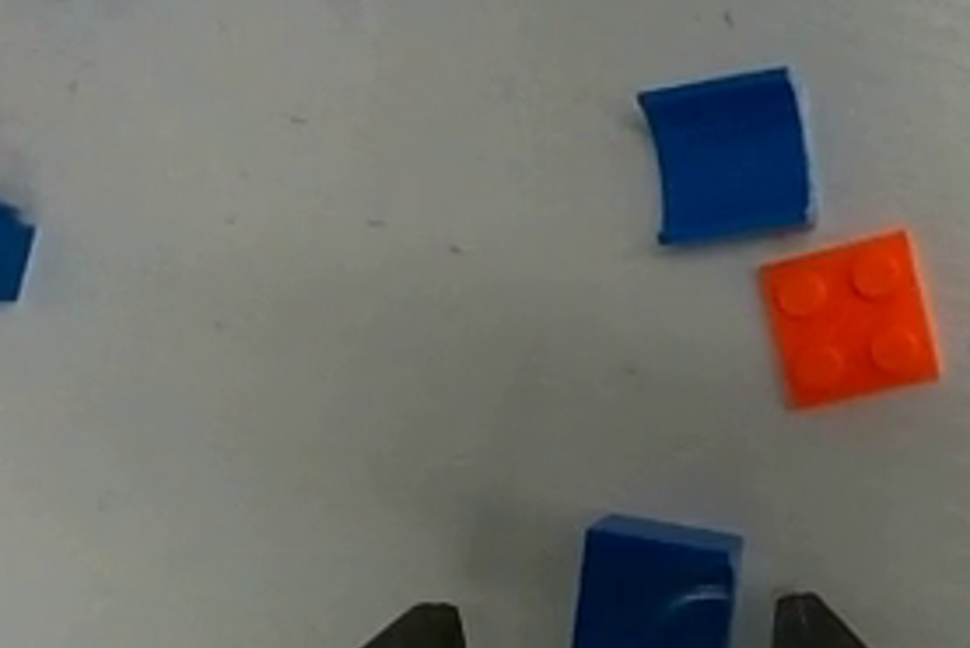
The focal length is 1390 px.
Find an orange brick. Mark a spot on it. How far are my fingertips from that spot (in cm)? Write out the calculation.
Where the fingertips would meet: at (616, 630), depth ≈ 14.9 cm
Orange brick: at (849, 316), depth ≈ 14.4 cm
Forward = object depth − fingertip depth = 14.4 − 14.9 = -0.5 cm
Right of the fingertips ≈ 2.4 cm
Down from the fingertips ≈ -3.3 cm
Total distance = √(forward² + right² + down²) = √((-0.5)² + 2.4² + (-3.3)²) = 4.1 cm
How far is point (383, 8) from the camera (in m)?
0.154
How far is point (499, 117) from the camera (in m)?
0.152
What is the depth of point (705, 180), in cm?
14.4
